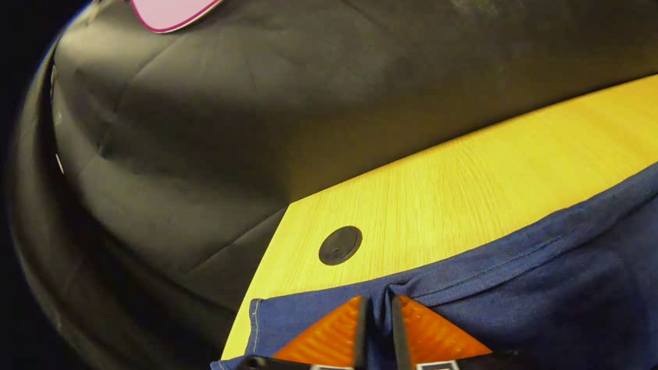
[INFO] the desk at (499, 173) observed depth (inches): 8
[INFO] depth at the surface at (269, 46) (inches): 9
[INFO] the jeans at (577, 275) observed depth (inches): 3
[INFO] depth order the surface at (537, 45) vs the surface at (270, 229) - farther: surface at (270, 229)
